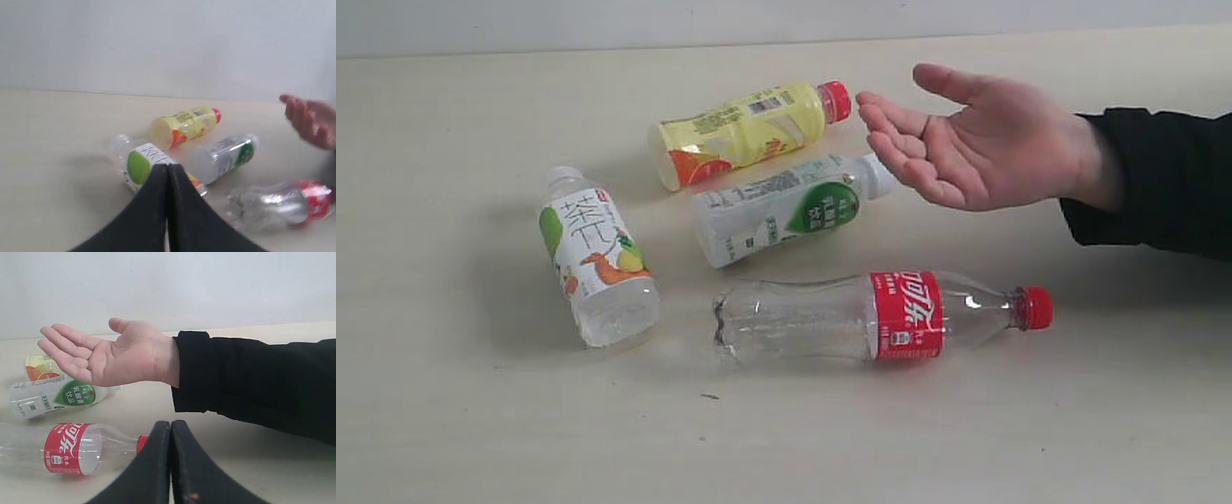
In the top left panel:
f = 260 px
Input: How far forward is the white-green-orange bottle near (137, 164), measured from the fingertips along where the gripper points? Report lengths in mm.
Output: 221 millimetres along the approach axis.
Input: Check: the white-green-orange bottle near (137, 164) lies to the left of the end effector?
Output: yes
